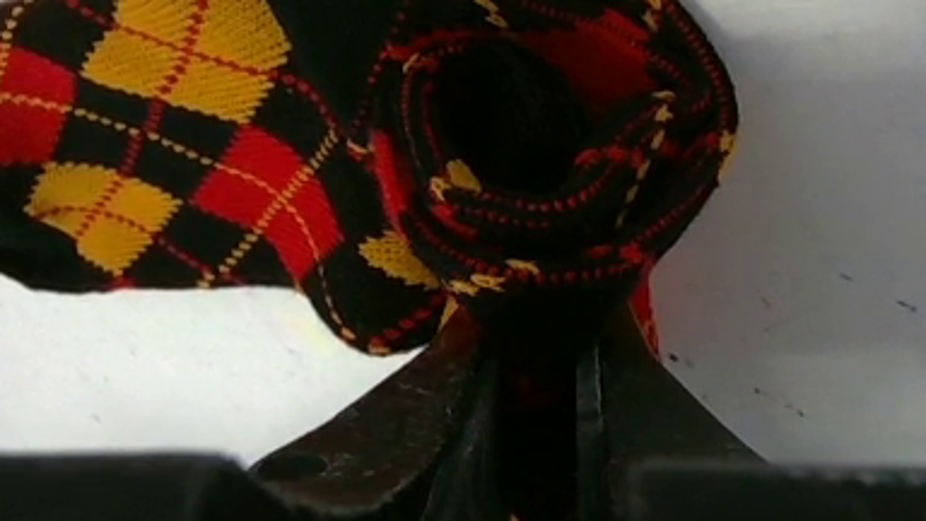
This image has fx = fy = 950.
Need to know: does aligning with the red-orange argyle sock @ [403, 90] require a leftward move of the jaws? (yes/no)
yes
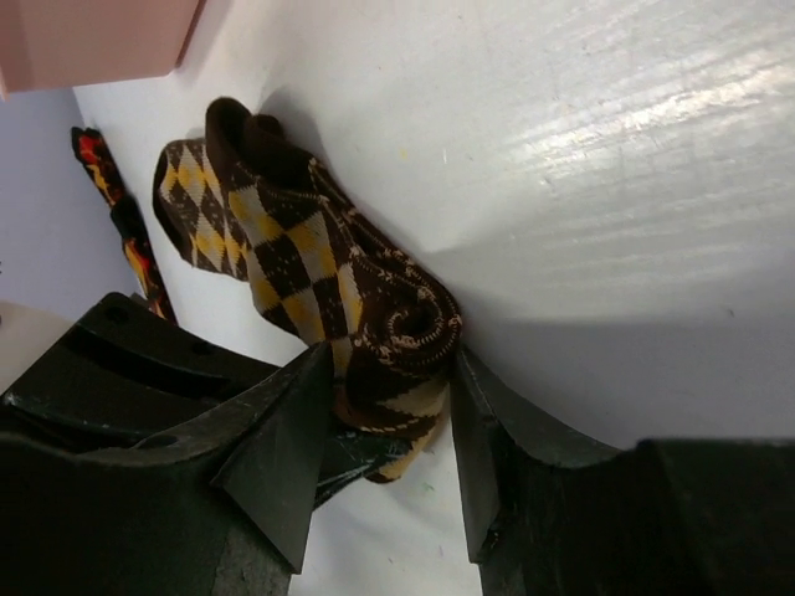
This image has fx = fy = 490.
Need to know: does aligning with the tan argyle sock @ [250, 207] require a leftward move of the jaws? (yes/no)
yes
